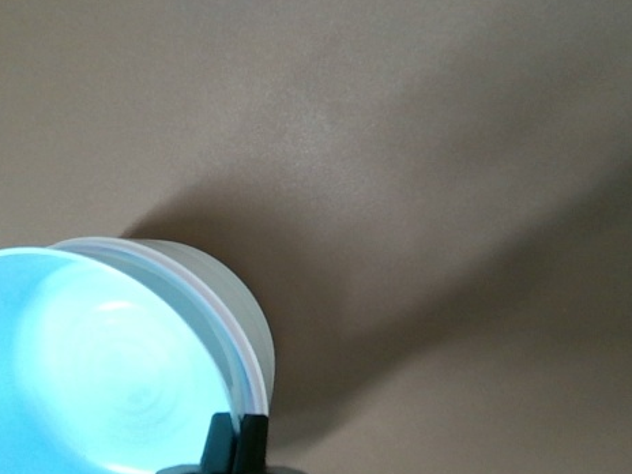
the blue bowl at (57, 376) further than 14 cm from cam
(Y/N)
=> Y
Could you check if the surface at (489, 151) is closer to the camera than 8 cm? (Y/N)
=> N
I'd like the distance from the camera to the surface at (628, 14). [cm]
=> 17.4 cm
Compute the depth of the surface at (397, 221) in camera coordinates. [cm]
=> 20.3 cm
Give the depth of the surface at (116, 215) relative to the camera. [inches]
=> 9.1 in
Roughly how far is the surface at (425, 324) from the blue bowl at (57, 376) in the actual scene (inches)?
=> 5.8 in
